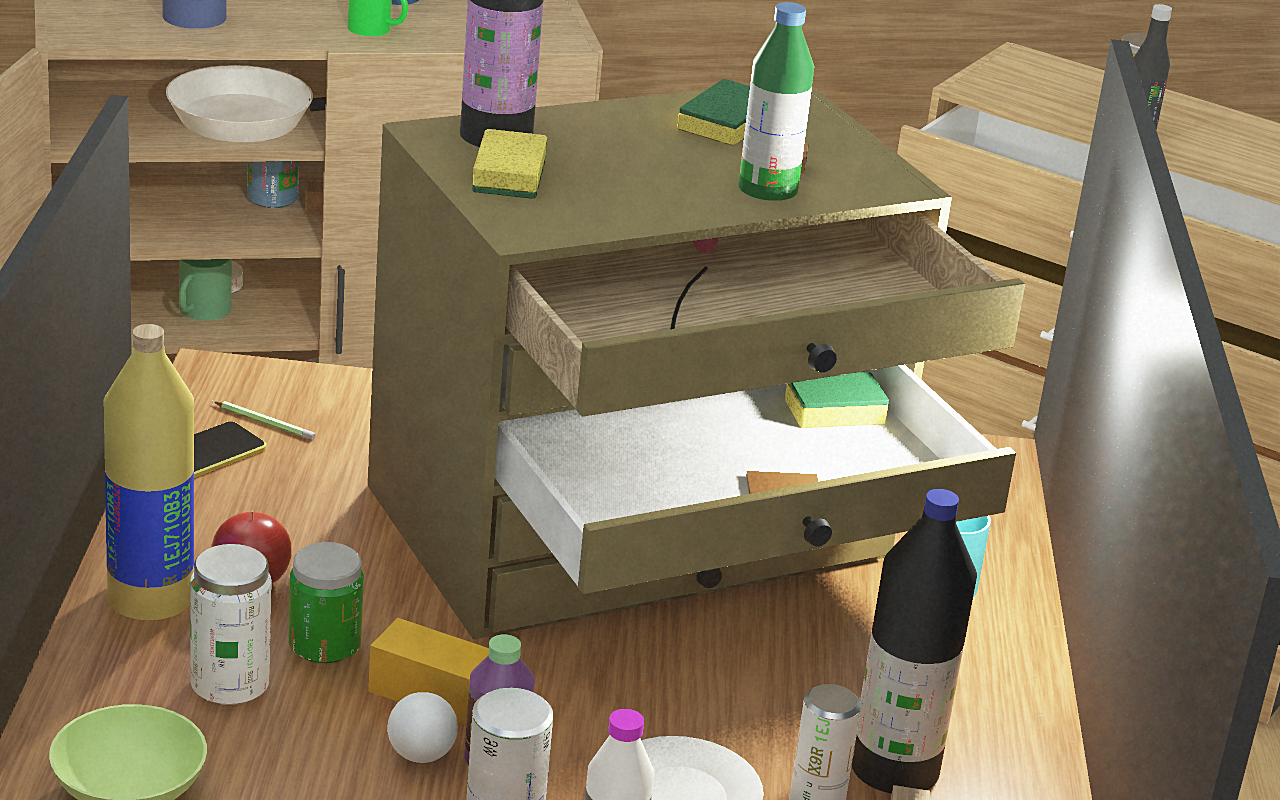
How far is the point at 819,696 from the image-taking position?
2.306 meters

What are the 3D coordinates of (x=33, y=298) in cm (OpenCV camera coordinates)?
(-62.1, -10.4, 255.7)

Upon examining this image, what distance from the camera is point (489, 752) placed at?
2272 millimetres

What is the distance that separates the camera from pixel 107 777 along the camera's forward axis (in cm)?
231.6

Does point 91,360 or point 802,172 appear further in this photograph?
point 91,360

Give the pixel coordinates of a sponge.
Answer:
[509,163]

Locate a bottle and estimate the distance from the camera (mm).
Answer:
[621, 762], 2160 mm

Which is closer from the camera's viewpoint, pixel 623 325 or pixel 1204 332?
pixel 1204 332

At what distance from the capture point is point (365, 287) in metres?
4.187

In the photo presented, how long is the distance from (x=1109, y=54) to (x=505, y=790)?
1105 millimetres

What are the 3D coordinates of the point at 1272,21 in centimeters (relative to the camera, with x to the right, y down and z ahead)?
(144.0, -86.2, 568.6)

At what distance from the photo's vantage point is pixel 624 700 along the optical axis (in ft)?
8.197

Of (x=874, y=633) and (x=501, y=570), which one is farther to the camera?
(x=501, y=570)

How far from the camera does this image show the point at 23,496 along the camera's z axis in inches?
102.47

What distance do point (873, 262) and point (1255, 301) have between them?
1.481m

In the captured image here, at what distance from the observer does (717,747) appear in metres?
2.422

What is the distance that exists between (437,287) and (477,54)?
9.38 inches

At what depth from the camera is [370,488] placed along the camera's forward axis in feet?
9.175

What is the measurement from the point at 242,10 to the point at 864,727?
6.967 ft
